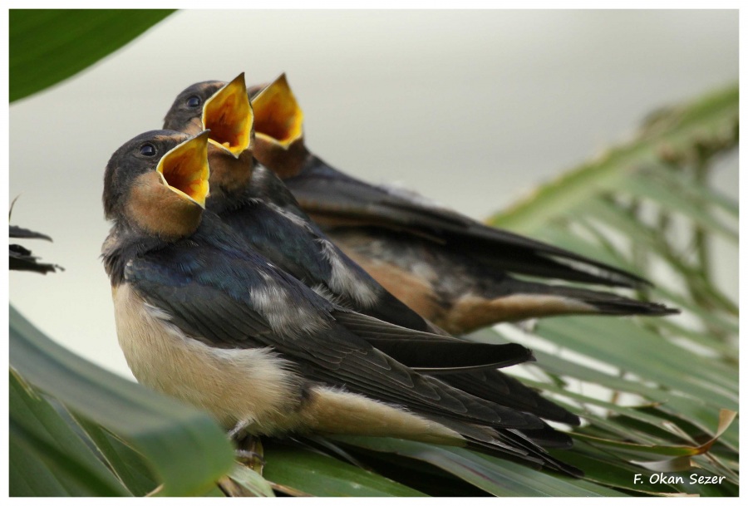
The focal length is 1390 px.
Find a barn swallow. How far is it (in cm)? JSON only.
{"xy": [262, 323], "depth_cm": 34.3}
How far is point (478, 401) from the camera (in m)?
0.340
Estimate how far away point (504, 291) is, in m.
0.479
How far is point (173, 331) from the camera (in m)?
0.343
